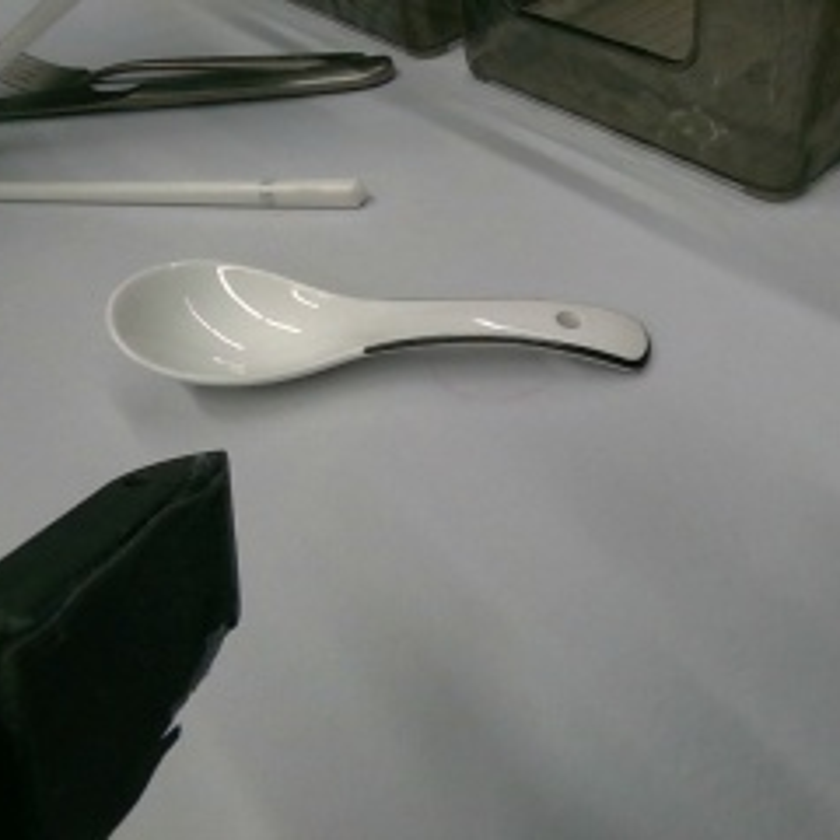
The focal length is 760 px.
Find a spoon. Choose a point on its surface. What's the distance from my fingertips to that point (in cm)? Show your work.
Where the fingertips would meet: at (580, 464), depth ≈ 11.2 cm
Spoon: at (215, 323), depth ≈ 20.1 cm
Ahead = object depth − fingertip depth = 20.1 − 11.2 = 8.9 cm
Right of the fingertips ≈ -8.9 cm
Down from the fingertips ≈ -3.2 cm
Total distance = √(ahead² + right² + down²) = √(8.9² + (-8.9)² + (-3.2)²) = 13.0 cm
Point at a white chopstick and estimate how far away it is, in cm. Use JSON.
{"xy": [323, 194], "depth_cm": 24.6}
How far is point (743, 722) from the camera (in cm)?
12.8
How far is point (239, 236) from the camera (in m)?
0.246
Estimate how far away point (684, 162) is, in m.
0.236
